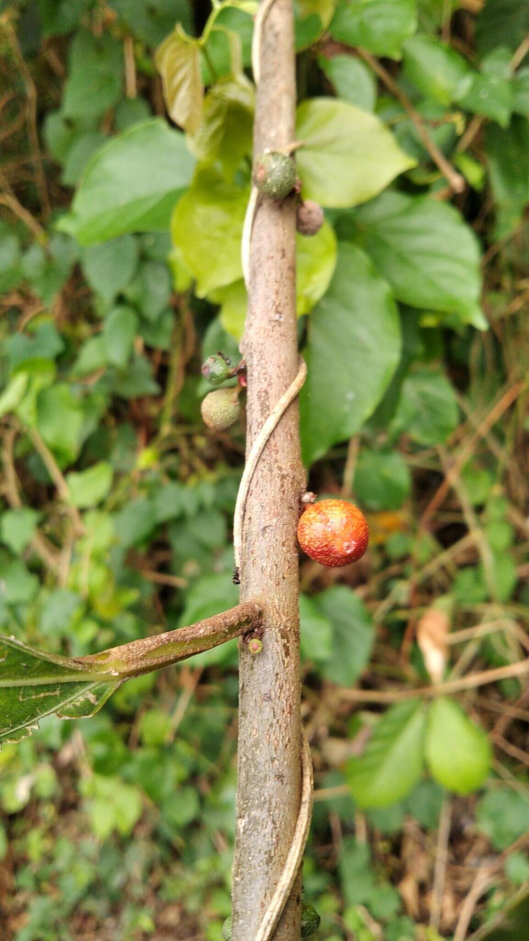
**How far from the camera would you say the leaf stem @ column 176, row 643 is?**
135mm

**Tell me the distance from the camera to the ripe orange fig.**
150mm

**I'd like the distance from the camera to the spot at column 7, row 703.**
131mm

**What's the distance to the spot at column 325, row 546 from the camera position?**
150mm

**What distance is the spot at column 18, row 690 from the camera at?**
132mm

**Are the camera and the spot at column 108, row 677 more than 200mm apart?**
No

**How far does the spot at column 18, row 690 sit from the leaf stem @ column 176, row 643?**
27mm

